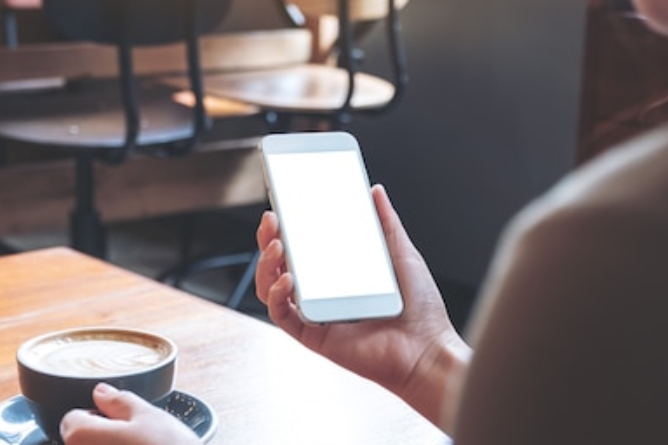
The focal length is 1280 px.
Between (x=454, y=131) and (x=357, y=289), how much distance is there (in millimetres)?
2495

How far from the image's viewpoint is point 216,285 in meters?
3.47

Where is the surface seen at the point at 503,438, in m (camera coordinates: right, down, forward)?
(0.05, 0.07, 0.39)

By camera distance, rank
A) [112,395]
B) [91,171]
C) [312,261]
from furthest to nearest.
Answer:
1. [91,171]
2. [312,261]
3. [112,395]

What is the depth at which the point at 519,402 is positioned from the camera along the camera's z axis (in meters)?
0.38

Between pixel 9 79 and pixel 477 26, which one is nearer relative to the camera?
pixel 9 79

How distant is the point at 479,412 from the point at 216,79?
2.59 meters

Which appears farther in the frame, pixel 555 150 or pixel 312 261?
pixel 555 150

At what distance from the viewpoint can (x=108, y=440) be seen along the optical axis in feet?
2.31

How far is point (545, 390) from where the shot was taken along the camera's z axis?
1.23ft

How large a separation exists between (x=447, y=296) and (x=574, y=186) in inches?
119

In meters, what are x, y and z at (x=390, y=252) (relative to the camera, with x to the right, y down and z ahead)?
(0.04, 0.02, 0.92)

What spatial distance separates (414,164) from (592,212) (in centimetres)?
313

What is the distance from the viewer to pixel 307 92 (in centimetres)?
279

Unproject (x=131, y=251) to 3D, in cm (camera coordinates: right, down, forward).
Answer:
(-62, 9, 393)

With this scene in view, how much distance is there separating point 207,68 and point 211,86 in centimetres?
22

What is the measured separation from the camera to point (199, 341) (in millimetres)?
1034

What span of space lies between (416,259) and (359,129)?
274 centimetres

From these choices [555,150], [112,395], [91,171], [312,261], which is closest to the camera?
[112,395]

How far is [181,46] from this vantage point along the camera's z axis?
3.04 meters

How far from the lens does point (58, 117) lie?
2.57 m

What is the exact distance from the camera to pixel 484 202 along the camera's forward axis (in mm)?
3286

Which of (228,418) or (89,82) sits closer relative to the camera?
(228,418)
